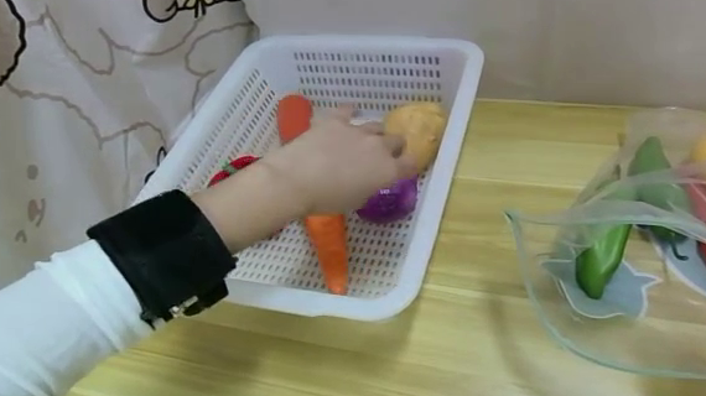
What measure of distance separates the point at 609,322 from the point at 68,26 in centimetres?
53.2

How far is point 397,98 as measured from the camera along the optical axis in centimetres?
63.7

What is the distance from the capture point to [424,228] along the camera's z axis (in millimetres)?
430

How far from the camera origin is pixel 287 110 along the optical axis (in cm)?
65.7

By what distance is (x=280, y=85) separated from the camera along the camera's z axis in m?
0.659

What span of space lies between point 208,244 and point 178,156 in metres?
0.254

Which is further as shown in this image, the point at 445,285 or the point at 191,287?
the point at 445,285

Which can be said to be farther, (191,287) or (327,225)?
(327,225)

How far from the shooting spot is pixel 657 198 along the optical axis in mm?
489

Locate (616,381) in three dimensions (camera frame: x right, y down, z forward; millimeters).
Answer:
(202, 156, 423)

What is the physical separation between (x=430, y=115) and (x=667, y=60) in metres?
0.238

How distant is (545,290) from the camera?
431 mm

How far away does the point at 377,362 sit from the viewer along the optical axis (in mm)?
474

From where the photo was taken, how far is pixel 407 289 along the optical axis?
404mm

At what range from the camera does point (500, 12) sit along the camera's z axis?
0.530 meters

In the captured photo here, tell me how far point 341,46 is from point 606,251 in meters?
0.362

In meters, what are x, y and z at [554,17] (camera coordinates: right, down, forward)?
(0.189, -0.187, 0.516)

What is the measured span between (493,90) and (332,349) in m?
0.362

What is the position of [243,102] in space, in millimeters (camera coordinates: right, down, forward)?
(-118, -114, 619)

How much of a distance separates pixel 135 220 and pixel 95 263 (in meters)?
0.032

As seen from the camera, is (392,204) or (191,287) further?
(392,204)
